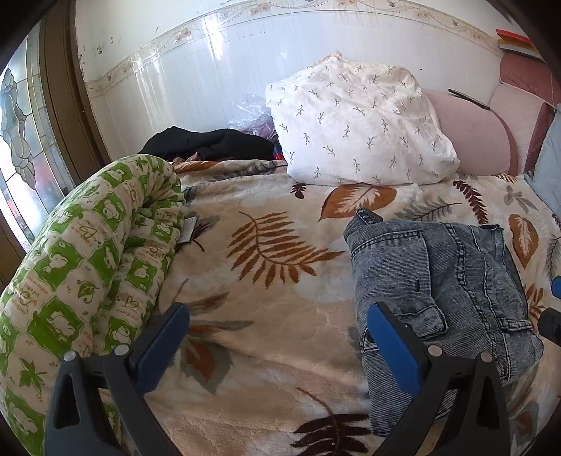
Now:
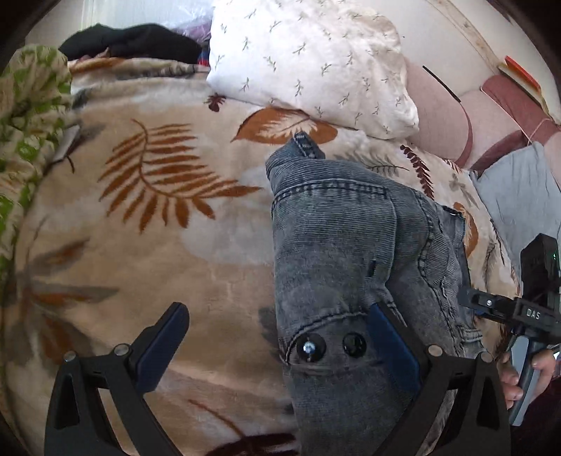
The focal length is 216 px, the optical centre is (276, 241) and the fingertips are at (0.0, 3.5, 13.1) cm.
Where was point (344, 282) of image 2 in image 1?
[398, 296]
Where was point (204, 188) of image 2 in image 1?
[306, 257]
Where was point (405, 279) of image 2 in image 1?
[445, 289]
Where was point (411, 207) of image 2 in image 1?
[441, 237]
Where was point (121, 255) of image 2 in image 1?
[254, 302]
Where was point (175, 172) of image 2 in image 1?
[284, 248]
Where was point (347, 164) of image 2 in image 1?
[392, 222]
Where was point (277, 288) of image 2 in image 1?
[356, 306]
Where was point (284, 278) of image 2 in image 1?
[358, 299]
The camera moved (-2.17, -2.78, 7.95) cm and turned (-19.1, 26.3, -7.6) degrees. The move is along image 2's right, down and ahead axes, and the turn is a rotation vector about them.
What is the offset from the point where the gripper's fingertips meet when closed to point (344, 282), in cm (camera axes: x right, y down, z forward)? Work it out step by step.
Same point in image 1: (398, 296)
Lens distortion: too large to triangulate
Estimated depth ≈ 11.2 cm
Right of the camera ≈ 3.7 cm
Down from the camera ≈ 2.2 cm
From the fingertips = (right, down, depth) - fingertips = (3.7, 2.2, 11.2) - (0.0, 3.5, 13.1) = (3.7, -1.3, -1.9) cm
Would closing now pinch that exact spot? maybe
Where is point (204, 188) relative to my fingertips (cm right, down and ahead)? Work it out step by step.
Same point in image 1: (306, 257)
Lens distortion: small
Corrected for the turn = (306, 257) rotated by (19.1, -26.3, 7.6) degrees = (205, 179)
Disparity in y = 179 - 188 = -9 px, too small to triangulate
Estimated depth ≈ 17.1 cm
Right of the camera ≈ -6.1 cm
Down from the camera ≈ -4.4 cm
From the fingertips = (right, down, depth) - fingertips = (-6.1, -4.4, 17.1) - (0.0, 3.5, 13.1) = (-6.1, -7.9, 4.0) cm
Would closing now pinch that exact spot? no
